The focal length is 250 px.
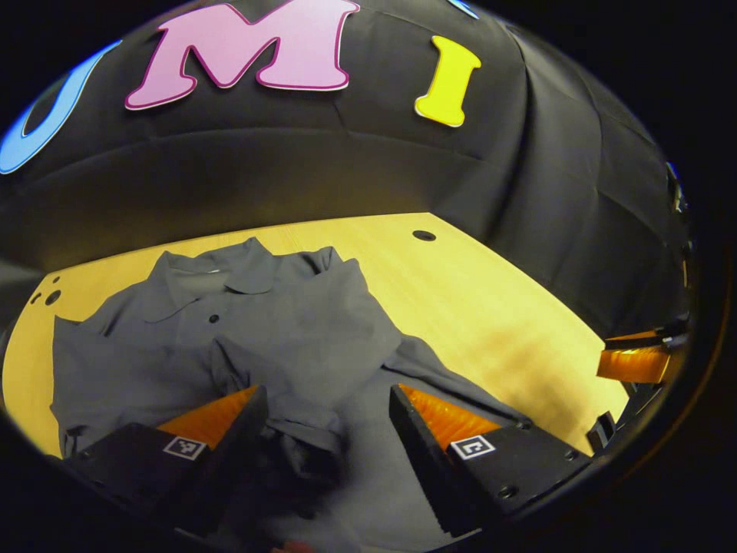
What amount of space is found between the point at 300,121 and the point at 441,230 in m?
0.416

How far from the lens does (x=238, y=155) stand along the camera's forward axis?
32.1 centimetres

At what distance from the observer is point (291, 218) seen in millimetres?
483

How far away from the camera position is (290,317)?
253 mm

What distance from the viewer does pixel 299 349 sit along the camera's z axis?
22.1 centimetres

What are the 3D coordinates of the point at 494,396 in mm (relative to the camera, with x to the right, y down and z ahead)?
(152, 152, 226)

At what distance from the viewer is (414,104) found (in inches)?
14.05

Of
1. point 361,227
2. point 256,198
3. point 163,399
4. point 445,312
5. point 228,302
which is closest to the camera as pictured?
point 163,399

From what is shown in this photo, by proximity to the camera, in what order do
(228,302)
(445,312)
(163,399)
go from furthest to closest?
(445,312)
(228,302)
(163,399)

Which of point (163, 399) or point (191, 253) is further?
point (191, 253)

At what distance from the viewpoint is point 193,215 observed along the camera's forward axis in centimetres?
36.5

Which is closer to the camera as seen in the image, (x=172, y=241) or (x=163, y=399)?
(x=163, y=399)

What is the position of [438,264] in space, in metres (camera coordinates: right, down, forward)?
(0.131, -0.025, 0.443)

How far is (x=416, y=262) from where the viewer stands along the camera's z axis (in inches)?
17.17

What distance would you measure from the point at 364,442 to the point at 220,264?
34.3 centimetres

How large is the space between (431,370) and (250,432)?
19.4cm

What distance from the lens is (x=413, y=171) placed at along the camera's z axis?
50.0 cm

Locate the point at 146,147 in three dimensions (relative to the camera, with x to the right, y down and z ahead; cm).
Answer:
(-33.2, -24.3, 21.1)

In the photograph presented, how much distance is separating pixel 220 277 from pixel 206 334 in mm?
122

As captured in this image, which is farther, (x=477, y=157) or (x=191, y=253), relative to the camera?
(x=477, y=157)

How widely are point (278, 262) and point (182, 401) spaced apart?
0.266 meters

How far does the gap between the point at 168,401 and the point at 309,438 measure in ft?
0.465

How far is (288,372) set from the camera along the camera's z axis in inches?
7.97
